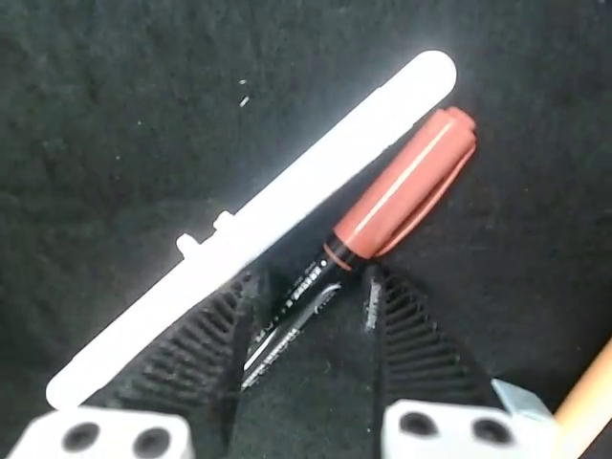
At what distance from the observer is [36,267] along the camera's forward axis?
0.122m

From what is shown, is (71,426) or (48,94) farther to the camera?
(48,94)

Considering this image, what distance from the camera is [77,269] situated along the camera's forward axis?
4.83 inches

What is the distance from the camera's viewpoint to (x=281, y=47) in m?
0.101

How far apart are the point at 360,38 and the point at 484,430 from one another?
85mm

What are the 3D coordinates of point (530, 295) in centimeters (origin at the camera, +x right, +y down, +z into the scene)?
(6.0, 1.8, 12.0)

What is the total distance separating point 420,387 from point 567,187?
6.6cm

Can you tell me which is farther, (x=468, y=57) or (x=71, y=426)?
(x=468, y=57)

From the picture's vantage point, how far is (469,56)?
10.1 cm

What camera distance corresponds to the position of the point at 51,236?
0.393 ft

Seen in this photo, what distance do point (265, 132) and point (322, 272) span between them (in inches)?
1.61

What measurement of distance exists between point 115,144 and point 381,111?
6.7cm

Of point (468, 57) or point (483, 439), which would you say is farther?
point (468, 57)

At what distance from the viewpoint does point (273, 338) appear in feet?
0.417

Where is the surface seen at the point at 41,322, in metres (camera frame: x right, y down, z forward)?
(-0.081, 0.028, 0.129)

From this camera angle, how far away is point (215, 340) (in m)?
0.100

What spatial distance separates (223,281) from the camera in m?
0.119
